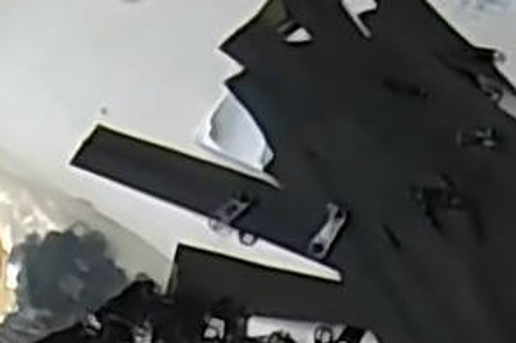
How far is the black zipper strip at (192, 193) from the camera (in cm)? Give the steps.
Endpoints: (78, 148), (341, 237)
Real size ≈ 12.0 cm
Size in pixels = √((341 - 78)² + (237 - 148)²) = 278 px
Focal length ≈ 1090 px
Distance from the camera = focal length × real size / size in pixels = 1090 × 12.0 / 278 = 47.1 cm
